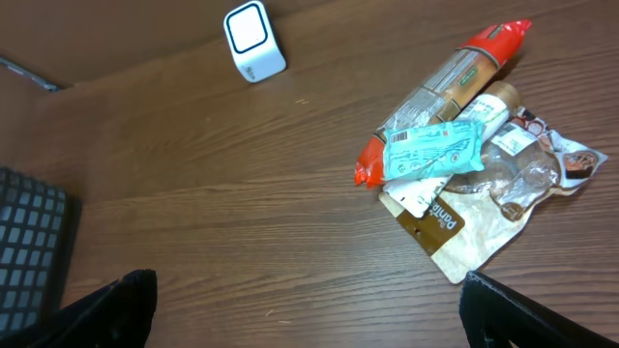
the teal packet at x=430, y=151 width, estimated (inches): 2.6
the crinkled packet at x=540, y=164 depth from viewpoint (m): 0.369
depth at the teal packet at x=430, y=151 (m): 0.398
